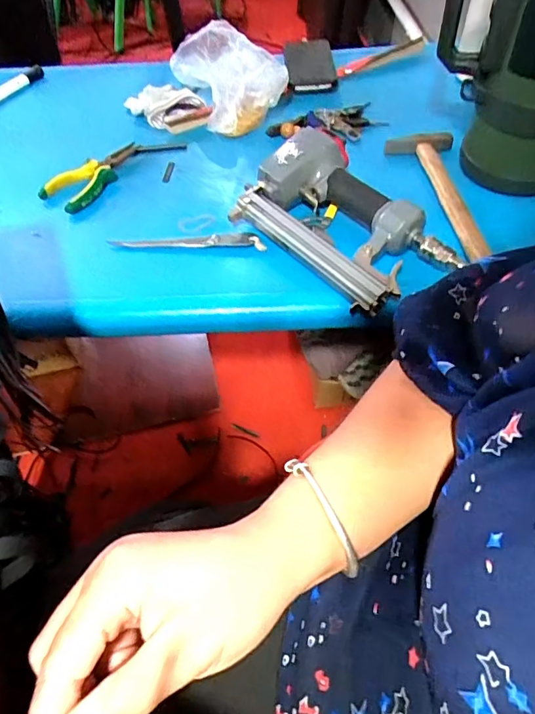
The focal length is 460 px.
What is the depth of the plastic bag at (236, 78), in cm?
70.7
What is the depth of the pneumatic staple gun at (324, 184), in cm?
52.9
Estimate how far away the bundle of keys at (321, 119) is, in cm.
68.4
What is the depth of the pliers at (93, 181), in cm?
63.9
